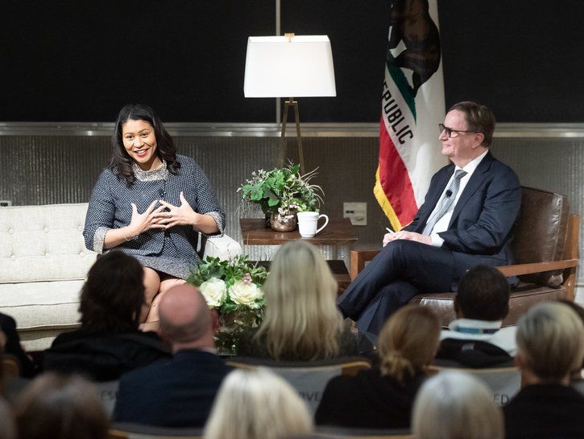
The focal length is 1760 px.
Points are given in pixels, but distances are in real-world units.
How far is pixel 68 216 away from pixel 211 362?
4792 mm

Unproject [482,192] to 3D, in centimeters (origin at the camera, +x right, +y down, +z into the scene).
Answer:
(86, -12, 797)

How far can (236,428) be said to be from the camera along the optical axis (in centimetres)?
282

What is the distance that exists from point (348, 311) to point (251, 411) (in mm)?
4873

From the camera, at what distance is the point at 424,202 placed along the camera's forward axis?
28.1 ft

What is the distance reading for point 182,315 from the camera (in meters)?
4.35

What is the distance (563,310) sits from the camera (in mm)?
3873

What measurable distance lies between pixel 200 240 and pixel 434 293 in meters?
1.20

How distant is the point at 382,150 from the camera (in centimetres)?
1006

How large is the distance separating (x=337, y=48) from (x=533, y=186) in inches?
58.4

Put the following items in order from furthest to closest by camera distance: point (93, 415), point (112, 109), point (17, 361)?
point (112, 109)
point (17, 361)
point (93, 415)

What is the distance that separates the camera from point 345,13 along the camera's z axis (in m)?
10.6

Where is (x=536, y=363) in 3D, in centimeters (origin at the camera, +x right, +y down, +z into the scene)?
(53, 31, 381)

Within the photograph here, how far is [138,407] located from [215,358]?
311 mm

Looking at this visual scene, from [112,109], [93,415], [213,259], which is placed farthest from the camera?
[112,109]

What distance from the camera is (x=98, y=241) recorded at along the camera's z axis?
773 cm

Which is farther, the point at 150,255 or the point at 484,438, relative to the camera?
the point at 150,255

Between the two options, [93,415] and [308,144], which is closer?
[93,415]

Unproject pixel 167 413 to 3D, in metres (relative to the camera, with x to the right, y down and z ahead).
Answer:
(-0.28, 0.43, 3.91)

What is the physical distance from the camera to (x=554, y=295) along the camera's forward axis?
7.86 meters

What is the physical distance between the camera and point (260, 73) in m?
8.74

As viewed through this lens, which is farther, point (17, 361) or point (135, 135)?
point (135, 135)

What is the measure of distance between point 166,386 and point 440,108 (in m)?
6.14
